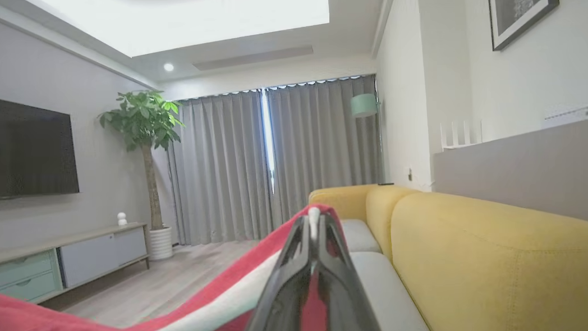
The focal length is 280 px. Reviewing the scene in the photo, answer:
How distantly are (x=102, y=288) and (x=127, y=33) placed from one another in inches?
96.55

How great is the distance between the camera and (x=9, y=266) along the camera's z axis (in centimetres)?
167.0

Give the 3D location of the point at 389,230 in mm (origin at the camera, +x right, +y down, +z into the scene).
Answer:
(549, 372, 1536)

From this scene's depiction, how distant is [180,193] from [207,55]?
1808 millimetres

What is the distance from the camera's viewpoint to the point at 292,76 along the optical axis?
144.88 inches

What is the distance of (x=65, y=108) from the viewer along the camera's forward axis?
2611mm

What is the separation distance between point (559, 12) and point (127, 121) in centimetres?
337.7

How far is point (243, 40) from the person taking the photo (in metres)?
3.109

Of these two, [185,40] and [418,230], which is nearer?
[418,230]

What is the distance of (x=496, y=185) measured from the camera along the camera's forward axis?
95.9 cm

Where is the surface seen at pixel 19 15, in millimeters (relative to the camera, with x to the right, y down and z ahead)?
(-2175, -1185, 2354)

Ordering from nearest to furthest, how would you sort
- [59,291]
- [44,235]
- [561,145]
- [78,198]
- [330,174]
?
[561,145] < [59,291] < [44,235] < [78,198] < [330,174]

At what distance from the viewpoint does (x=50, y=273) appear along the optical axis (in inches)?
74.67

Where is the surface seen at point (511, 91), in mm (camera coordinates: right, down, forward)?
(1005, -344, 1248)

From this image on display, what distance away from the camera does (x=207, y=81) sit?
3859 millimetres

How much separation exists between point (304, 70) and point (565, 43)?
294.6 cm

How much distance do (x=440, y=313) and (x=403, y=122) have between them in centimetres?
181.7

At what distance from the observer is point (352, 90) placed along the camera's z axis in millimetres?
3593

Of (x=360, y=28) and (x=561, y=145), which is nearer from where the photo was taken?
(x=561, y=145)

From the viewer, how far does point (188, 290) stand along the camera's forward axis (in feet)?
6.933

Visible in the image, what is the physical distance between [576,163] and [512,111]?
758mm

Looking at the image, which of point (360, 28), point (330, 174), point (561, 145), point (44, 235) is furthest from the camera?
point (330, 174)

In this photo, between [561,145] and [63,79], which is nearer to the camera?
[561,145]
